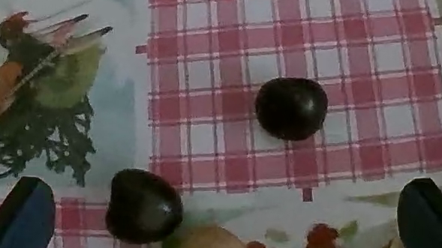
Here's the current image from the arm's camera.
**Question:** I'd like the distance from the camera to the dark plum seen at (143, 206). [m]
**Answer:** about 0.154m

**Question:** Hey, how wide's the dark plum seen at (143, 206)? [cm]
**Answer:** about 2.7cm

